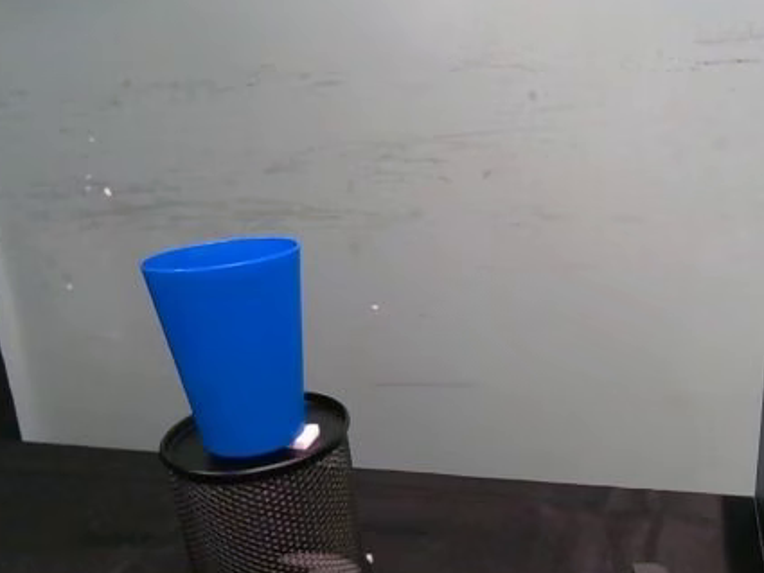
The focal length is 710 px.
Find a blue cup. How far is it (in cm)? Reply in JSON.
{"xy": [227, 295], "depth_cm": 25.4}
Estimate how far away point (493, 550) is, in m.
0.385
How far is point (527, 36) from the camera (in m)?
0.653
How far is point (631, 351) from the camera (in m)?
0.720
